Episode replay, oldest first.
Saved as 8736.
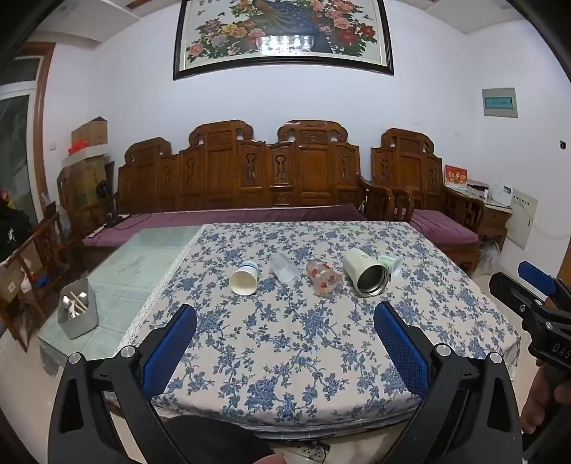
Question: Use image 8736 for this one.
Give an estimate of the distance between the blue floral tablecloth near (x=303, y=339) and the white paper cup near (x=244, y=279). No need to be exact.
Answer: 21 cm

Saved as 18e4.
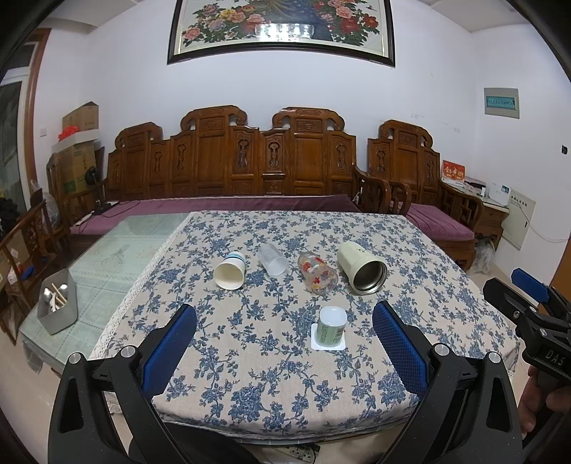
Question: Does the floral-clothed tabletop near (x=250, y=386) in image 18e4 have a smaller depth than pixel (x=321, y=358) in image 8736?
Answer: yes

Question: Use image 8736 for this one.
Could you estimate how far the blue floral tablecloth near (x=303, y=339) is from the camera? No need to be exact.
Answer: 41 cm

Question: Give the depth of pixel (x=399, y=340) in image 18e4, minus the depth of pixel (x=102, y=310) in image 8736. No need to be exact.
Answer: -36 cm

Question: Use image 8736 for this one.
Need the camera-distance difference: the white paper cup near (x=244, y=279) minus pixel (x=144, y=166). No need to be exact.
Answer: -102 cm

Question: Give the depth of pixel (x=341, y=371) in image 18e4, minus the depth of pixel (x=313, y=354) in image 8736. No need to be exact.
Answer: -6 cm

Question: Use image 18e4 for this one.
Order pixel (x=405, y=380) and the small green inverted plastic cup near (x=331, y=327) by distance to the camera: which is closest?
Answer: pixel (x=405, y=380)

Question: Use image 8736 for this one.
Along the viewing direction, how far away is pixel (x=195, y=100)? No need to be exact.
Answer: 139 cm

